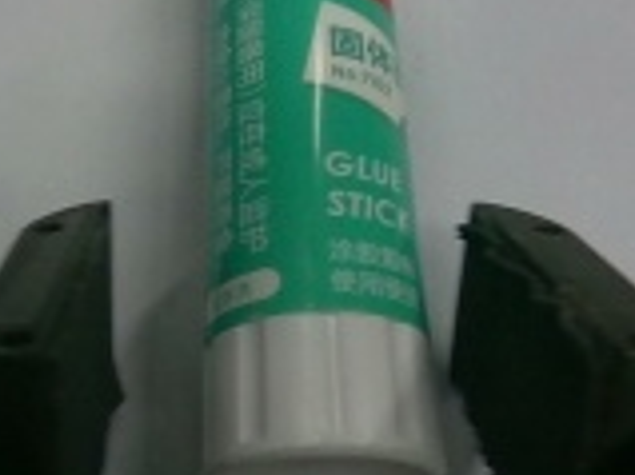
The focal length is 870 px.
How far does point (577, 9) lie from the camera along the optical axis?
0.14m

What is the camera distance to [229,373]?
8.9 cm

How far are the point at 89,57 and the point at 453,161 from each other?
5.6 centimetres

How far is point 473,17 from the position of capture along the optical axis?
140mm

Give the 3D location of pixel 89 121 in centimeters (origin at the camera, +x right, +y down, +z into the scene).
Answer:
(-3.4, -1.7, 12.5)

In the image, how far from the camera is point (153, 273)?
11.5cm

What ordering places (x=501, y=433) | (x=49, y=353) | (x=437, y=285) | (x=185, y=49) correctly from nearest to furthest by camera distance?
(x=49, y=353), (x=501, y=433), (x=437, y=285), (x=185, y=49)

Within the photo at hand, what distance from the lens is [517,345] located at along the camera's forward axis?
84 mm

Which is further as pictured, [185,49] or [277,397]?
[185,49]

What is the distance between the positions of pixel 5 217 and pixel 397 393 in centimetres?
6.0

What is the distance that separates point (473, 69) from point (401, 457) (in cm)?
6.9

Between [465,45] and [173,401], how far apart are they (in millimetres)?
71

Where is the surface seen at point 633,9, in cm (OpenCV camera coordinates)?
(4.9, -3.6, 14.4)

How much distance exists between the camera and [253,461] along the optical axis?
87 millimetres

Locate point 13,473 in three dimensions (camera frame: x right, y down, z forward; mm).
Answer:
(-25, 20, 69)

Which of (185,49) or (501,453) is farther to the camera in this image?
(185,49)

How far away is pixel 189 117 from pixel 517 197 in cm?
4.8

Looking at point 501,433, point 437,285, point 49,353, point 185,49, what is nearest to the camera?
point 49,353

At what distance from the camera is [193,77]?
13.0cm

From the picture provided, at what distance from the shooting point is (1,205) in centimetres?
11.7

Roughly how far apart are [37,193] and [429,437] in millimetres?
63

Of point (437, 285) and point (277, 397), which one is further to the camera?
point (437, 285)

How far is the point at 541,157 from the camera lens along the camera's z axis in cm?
12.9
